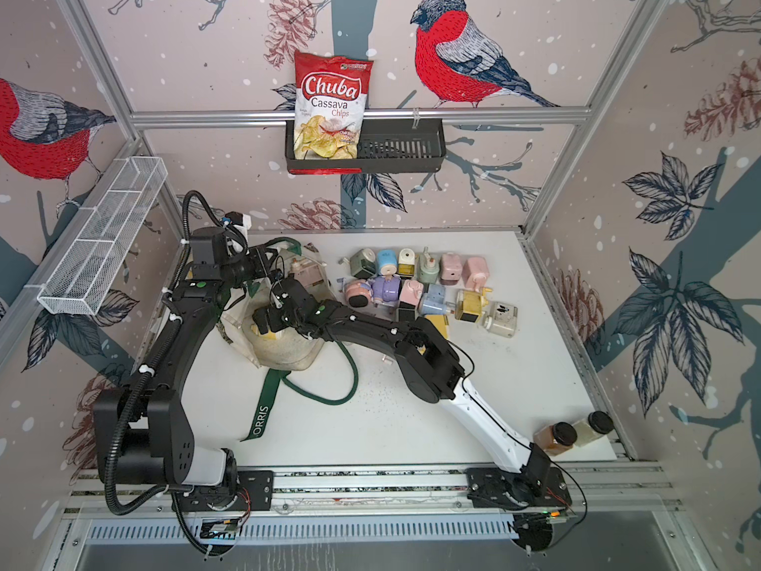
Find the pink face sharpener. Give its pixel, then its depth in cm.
(357, 291), 100.1 cm
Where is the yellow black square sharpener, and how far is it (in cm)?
(468, 304), 99.2 cm
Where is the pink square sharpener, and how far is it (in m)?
(477, 270), 1.035 m
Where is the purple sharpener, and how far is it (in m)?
(389, 289), 1.010 m
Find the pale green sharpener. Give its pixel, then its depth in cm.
(428, 273), 104.7 cm
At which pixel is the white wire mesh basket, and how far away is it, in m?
(73, 287), 0.702 m
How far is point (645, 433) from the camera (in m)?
0.81
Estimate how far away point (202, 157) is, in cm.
106.2
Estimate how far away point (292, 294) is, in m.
0.78
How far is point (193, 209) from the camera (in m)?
1.21
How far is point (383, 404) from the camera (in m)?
0.86
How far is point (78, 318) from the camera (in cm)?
78.2
